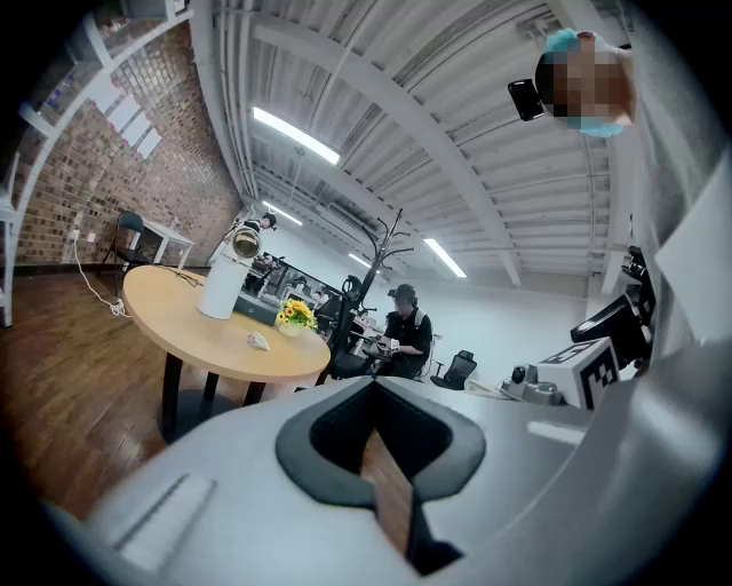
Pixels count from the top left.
Query: farther from camera: the tea bag located at (260,339) or the point at (413,229)?
Result: The point at (413,229)
Query: farther from camera: the point at (332,355) or the point at (394,156)?
Result: The point at (394,156)
Query: farther from camera: the point at (309,248) or the point at (287,216)?
Result: The point at (309,248)
Query: Need depth of the point at (257,185) from the camera. Use feet. A rough figure will do.
Result: 13 feet
